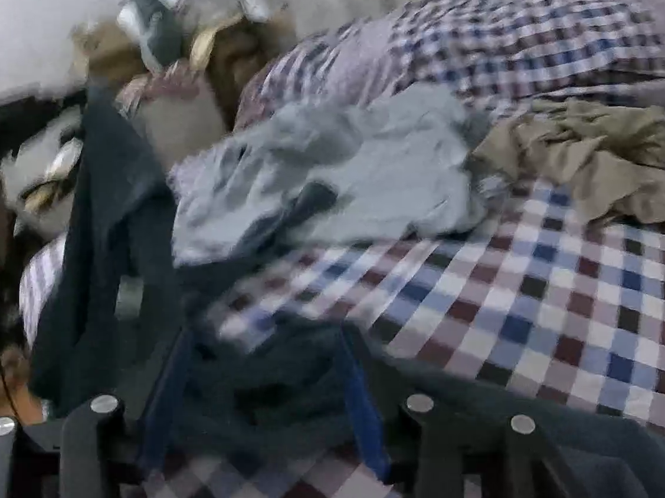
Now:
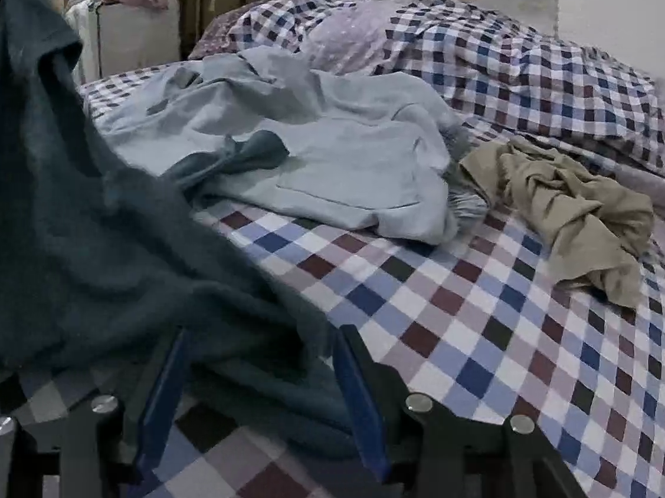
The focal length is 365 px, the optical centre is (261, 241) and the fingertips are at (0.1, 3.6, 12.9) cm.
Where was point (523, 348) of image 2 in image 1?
[560, 292]
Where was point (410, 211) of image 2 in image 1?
[439, 211]
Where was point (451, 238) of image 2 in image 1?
[480, 221]
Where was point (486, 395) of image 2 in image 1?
[529, 341]
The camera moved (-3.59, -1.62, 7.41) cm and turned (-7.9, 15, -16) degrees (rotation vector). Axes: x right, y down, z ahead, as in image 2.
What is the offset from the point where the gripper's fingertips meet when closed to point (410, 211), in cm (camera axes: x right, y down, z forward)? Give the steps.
Match in image 1: (439, 211)
Lens distortion: too large to triangulate
Estimated depth ≈ 32.2 cm
Right of the camera ≈ 14.0 cm
Down from the camera ≈ -2.8 cm
Offset = (right, down, depth) - fingertips = (14.0, -2.8, 32.2) - (0.1, 3.6, 12.9) = (13.9, -6.4, 19.3) cm
Between the fingers? no
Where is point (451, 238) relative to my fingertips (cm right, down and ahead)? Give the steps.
Match in image 1: (480, 221)
Lens distortion: too large to triangulate
Estimated depth ≈ 30.5 cm
Right of the camera ≈ 17.5 cm
Down from the camera ≈ -0.2 cm
Offset = (right, down, depth) - fingertips = (17.5, -0.2, 30.5) - (0.1, 3.6, 12.9) = (17.4, -3.8, 17.6) cm
Between the fingers? no
